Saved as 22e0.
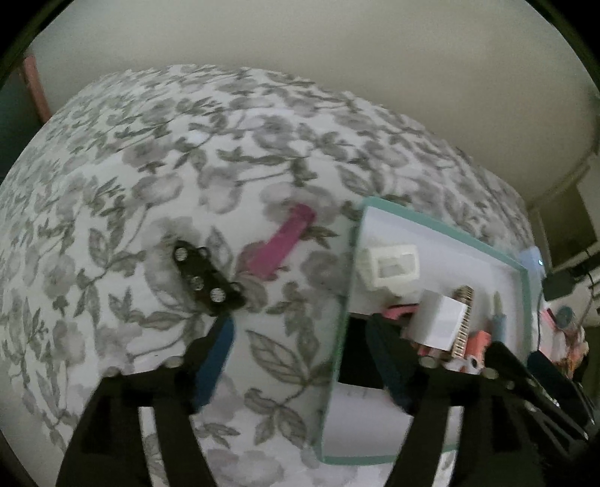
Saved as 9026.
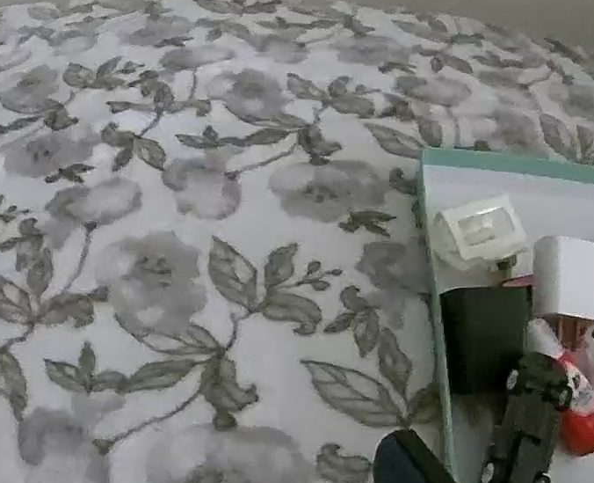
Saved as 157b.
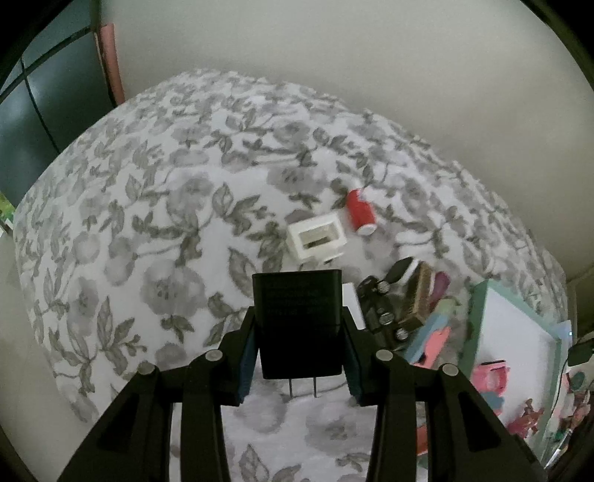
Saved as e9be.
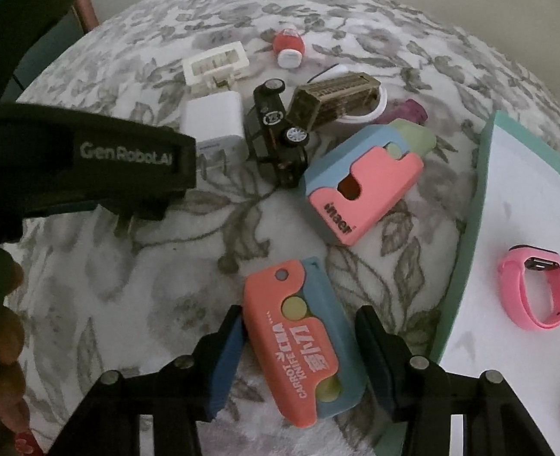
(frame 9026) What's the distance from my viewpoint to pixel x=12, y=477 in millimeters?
The z-distance from the camera to pixel x=12, y=477 is 223 millimetres.
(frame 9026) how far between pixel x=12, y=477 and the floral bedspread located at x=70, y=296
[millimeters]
The 3D distance between pixel x=12, y=477 and the floral bedspread located at x=70, y=296 comes to 115 millimetres.
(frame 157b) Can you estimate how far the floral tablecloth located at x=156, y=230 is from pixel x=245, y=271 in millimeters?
The segment joining pixel x=245, y=271 and the floral tablecloth located at x=156, y=230 has a length of 120 millimetres.
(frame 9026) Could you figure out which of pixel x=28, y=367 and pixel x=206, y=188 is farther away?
Between pixel x=28, y=367 and pixel x=206, y=188, the greater distance from the camera belongs to pixel x=206, y=188.
